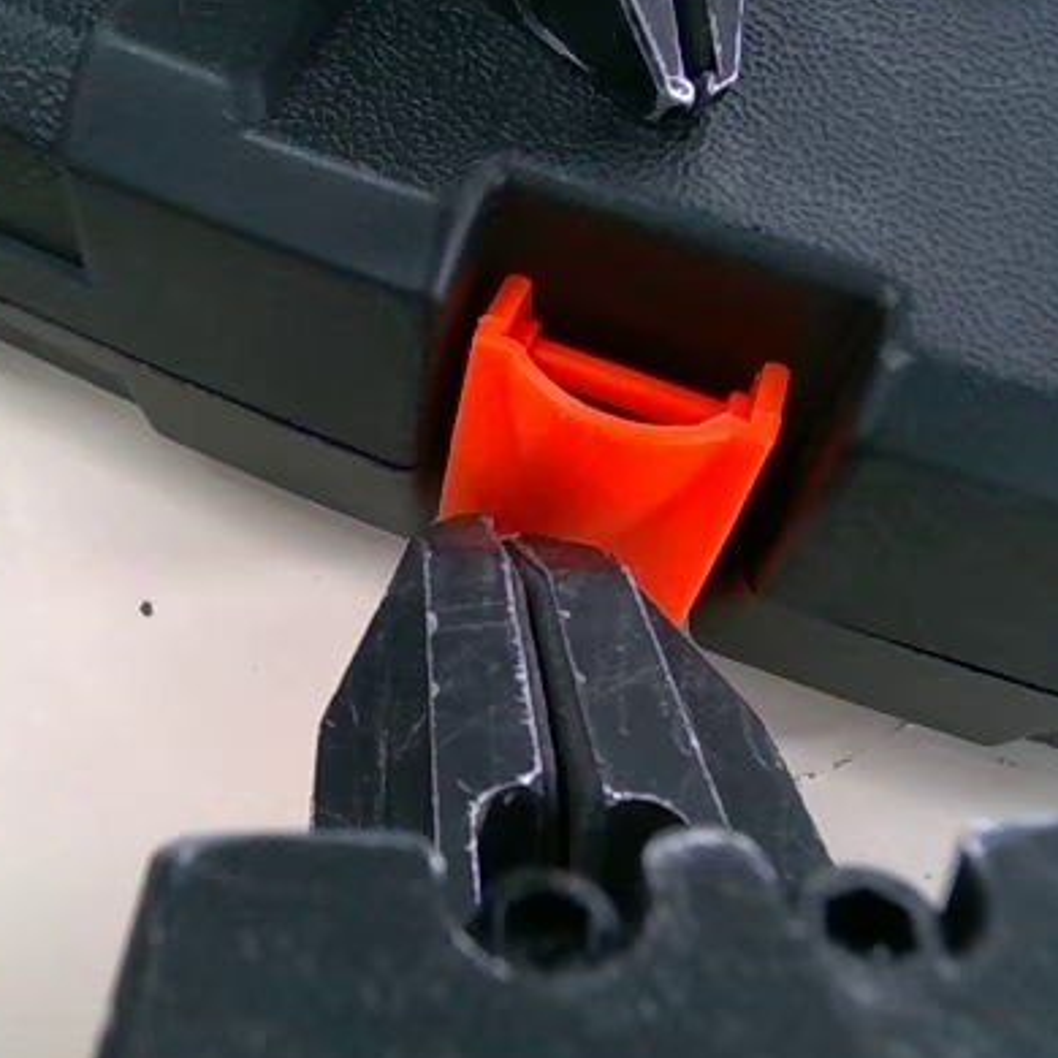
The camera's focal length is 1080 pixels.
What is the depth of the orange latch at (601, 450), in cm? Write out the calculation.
Actual span ≈ 2.7 cm
Endpoints: (458, 401), (748, 501)
Span in the image = sqrt((748 - 458)^2 + (501 - 401)^2) = 307 px
Distance = focal length * actual span / span in the image = 1080 * 2.7 / 307 = 9.5 cm
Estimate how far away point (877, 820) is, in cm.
13.0
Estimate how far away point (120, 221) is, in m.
0.101
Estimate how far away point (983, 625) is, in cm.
10.4
